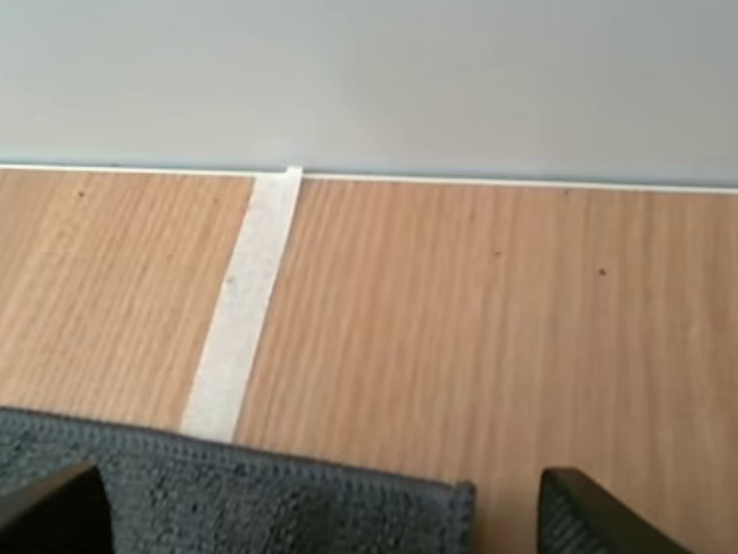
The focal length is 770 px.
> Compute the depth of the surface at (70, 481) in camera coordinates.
Around 0.107 m
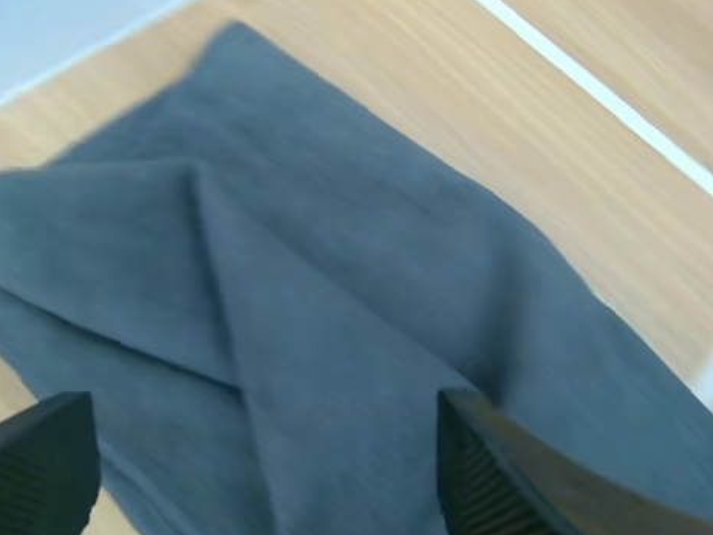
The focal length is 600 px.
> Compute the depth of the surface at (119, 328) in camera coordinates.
Around 0.215 m
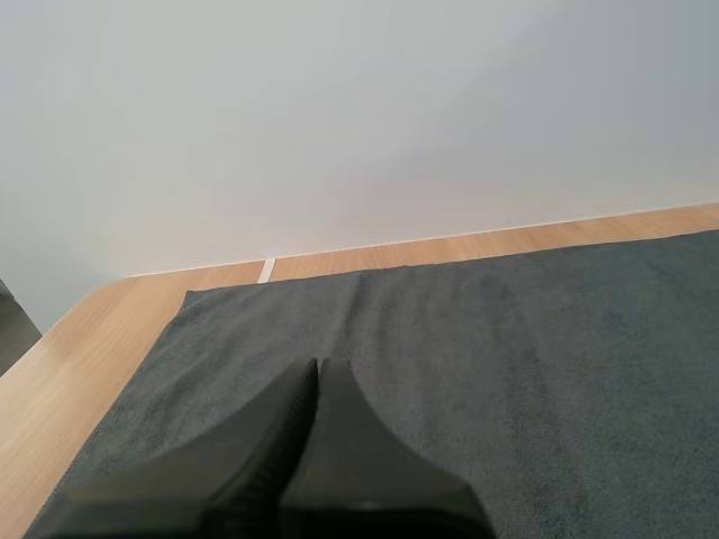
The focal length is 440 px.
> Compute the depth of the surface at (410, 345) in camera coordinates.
Around 0.335 m
